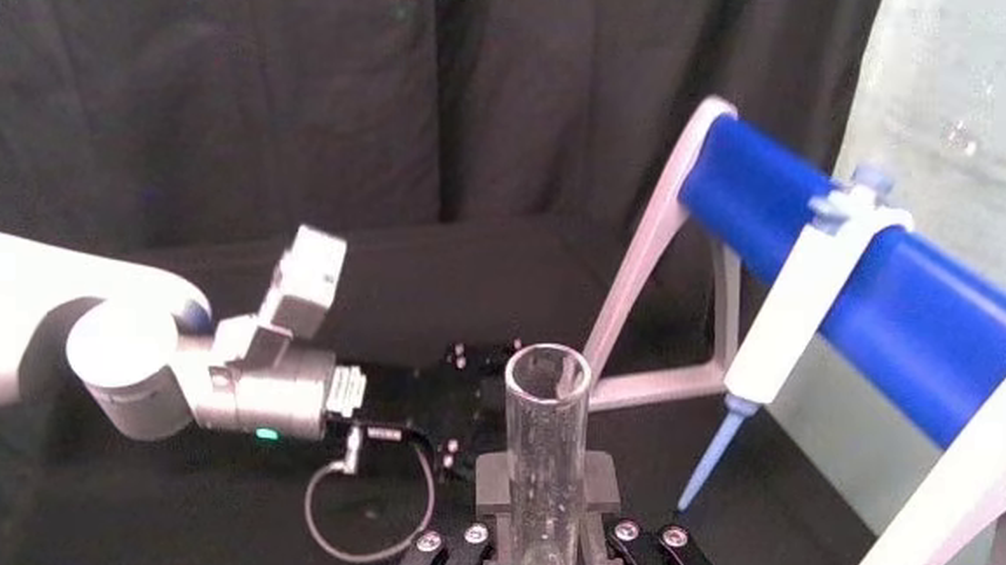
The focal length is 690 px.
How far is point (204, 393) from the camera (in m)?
0.414
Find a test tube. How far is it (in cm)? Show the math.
Pixel: (546, 374)
Edge pixels: (509, 478), (583, 478)
Size in the image = 583 - 509 = 74 px
Physical size ≈ 1.5 cm
Depth = focal length × physical size / size in the image = 690 × 1.5 / 74 = 14.0 cm
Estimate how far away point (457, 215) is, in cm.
89.4
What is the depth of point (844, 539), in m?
0.512
